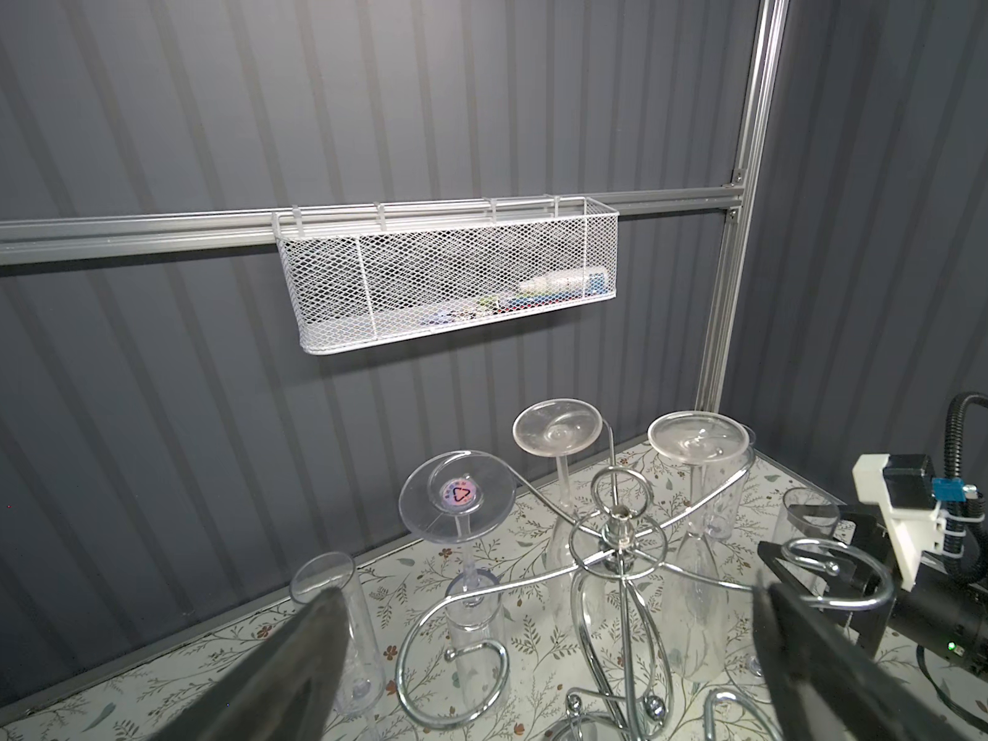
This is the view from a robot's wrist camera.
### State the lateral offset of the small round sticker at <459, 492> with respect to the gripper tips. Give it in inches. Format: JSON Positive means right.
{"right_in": -2.2}

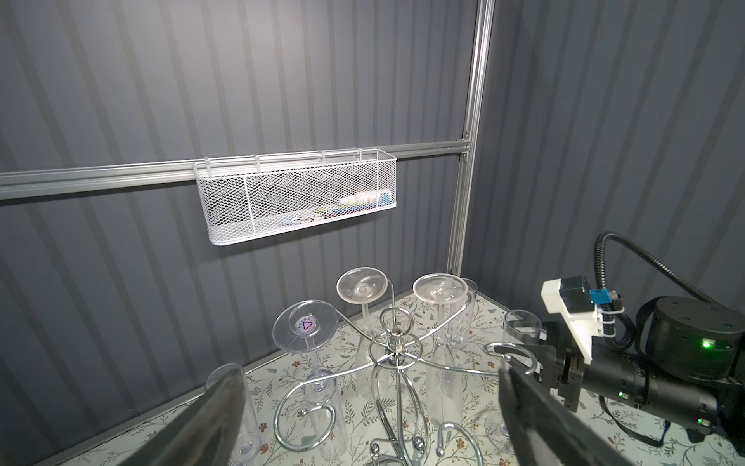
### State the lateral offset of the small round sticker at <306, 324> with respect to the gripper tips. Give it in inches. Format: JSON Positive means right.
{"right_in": -2.8}

